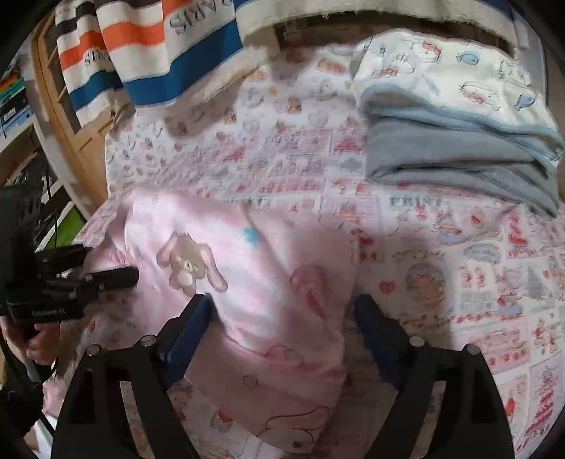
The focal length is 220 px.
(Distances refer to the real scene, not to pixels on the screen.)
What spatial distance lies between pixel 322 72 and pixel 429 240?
30.1 centimetres

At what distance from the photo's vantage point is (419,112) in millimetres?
138

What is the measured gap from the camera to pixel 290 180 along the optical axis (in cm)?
23.0

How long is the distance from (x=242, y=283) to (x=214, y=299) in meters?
0.020

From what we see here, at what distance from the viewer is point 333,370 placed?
0.086 m

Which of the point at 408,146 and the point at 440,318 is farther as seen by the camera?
the point at 408,146

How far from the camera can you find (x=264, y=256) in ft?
0.334

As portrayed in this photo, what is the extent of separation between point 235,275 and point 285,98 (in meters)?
0.339

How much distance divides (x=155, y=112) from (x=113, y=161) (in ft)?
1.157

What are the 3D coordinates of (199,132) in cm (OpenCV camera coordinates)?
(-18.0, -22.6, 40.5)

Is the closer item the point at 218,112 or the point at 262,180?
the point at 262,180

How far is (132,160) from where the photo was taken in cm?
49.9

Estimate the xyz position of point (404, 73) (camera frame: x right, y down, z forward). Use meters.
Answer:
(0.103, -0.139, 0.123)

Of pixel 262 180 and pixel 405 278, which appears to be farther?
pixel 262 180

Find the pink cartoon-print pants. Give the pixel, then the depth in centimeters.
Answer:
(254, 282), 10.0 centimeters

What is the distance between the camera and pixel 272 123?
0.366 meters

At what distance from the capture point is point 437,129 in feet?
0.457

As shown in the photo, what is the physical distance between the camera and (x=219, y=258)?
11.1cm
